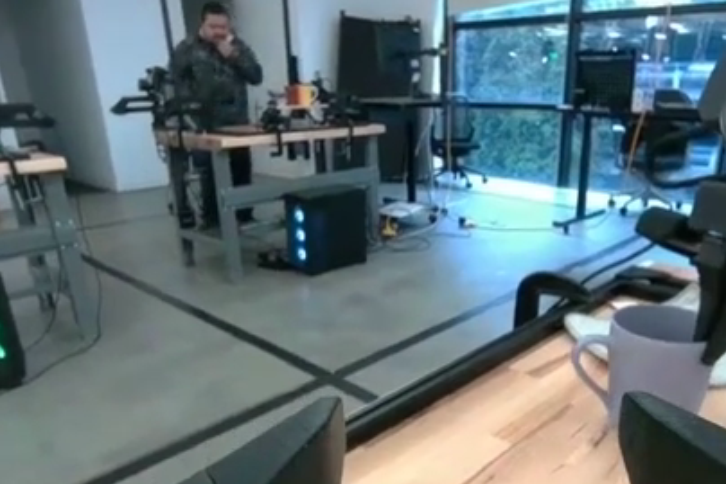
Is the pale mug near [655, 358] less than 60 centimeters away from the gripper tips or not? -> yes
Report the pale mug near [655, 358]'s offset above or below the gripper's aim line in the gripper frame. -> 12.6 centimeters down
